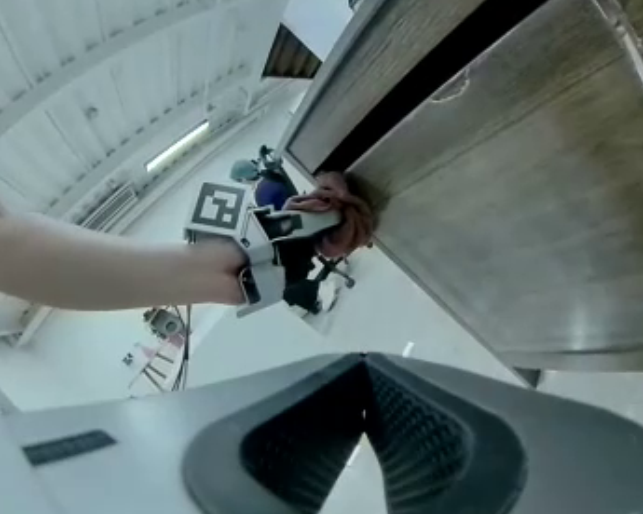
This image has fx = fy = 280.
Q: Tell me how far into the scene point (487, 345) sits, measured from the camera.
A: Around 0.49 m.
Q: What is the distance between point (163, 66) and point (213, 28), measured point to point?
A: It's about 0.73 m.
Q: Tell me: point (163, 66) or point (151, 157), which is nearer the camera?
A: Looks like point (163, 66).
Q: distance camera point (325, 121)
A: That's 0.30 m.
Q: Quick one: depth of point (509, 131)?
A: Somewhere near 0.18 m.
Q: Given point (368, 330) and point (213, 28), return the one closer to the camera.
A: Point (368, 330), by the look of it.
